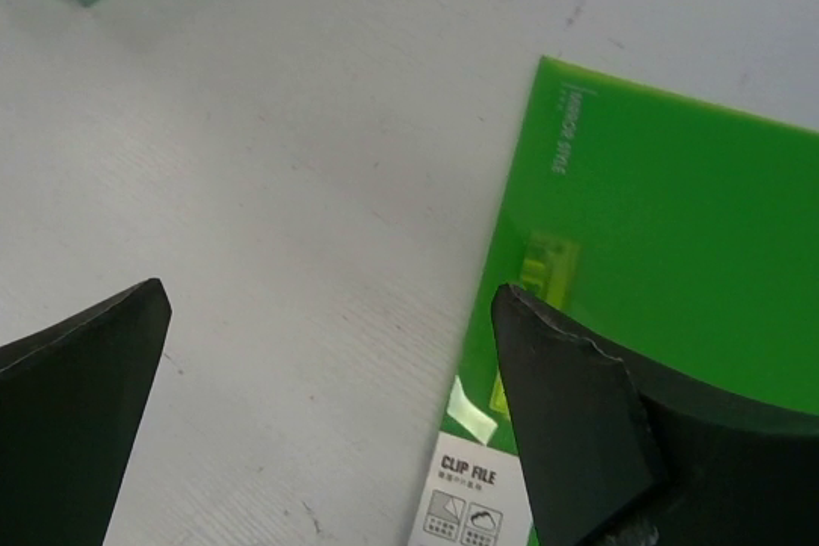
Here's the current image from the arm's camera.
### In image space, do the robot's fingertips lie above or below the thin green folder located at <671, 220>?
Below.

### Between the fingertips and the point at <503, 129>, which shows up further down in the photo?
The fingertips.

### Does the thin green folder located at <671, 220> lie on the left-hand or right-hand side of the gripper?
Right.

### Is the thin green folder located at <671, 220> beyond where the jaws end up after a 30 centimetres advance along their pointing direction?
no

